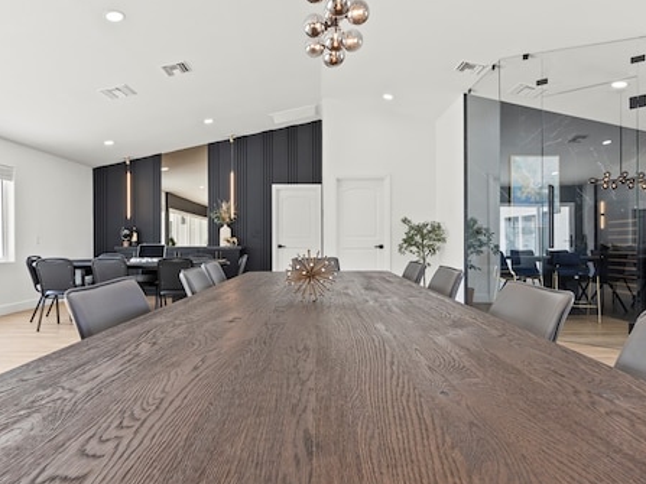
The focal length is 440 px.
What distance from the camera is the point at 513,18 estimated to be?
147 inches

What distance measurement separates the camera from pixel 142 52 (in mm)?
4185

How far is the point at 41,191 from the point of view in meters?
6.60

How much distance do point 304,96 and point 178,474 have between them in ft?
21.1

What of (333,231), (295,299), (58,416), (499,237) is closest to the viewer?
(58,416)

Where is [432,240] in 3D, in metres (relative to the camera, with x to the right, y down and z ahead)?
(1.59, -0.02, 6.35)

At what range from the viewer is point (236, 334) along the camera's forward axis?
45.2 inches

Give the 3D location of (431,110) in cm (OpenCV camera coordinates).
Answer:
(157, -190, 639)

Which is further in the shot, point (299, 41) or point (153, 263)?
point (153, 263)

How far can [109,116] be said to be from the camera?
566cm

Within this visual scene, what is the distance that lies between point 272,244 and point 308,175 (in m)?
1.40

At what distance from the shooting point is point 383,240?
6.76 meters

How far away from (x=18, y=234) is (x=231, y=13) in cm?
457

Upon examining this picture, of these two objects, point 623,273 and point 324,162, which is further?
point 324,162

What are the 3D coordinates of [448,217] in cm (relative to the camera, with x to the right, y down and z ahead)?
(179, -35, 624)

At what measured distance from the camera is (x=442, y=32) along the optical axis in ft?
13.5

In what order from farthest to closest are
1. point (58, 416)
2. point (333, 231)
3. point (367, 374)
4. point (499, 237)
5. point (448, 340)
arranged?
point (333, 231)
point (499, 237)
point (448, 340)
point (367, 374)
point (58, 416)

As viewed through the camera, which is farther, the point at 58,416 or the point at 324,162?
the point at 324,162

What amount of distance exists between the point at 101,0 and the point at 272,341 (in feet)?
11.1

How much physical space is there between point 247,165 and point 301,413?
7617mm

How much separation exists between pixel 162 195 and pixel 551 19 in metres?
6.52

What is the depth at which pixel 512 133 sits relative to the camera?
490cm

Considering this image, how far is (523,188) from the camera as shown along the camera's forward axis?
477 centimetres
